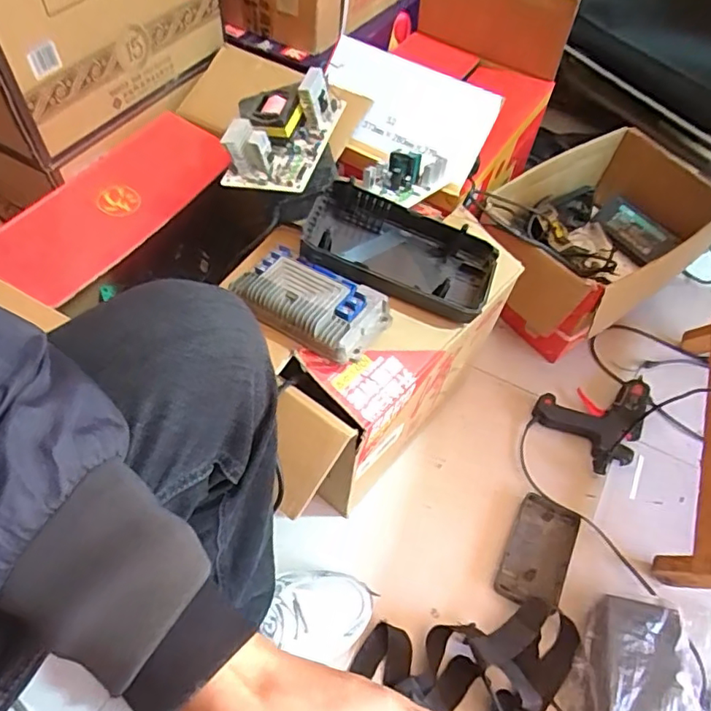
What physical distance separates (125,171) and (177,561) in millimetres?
689

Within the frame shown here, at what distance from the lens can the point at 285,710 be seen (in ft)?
0.753

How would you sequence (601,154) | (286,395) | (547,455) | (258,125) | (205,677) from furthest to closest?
(601,154) → (547,455) → (258,125) → (286,395) → (205,677)

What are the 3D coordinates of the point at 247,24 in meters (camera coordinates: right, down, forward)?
(-0.178, -0.549, 0.922)

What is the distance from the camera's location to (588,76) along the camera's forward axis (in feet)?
3.338

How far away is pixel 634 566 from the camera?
0.767 m

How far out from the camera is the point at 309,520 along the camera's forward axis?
0.799 m

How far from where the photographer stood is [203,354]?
13.24 inches

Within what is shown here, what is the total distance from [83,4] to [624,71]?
2.615 ft

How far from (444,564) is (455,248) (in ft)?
1.402

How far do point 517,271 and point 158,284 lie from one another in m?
0.473

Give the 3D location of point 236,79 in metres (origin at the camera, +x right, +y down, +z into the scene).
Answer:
(-0.188, -0.437, 0.880)

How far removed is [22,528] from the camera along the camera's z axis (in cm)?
23.8

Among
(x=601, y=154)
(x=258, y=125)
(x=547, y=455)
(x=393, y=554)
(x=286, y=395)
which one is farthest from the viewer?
(x=601, y=154)

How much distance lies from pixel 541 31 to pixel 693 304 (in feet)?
1.830

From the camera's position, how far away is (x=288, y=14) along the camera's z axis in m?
0.862

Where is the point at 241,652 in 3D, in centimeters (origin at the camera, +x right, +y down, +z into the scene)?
(-5.1, 13.2, 24.7)

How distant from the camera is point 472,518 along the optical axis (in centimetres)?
80.3

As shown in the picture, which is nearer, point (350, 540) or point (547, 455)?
point (350, 540)

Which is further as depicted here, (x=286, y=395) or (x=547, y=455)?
(x=547, y=455)

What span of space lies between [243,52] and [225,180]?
1.066 feet

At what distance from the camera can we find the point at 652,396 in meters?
0.914
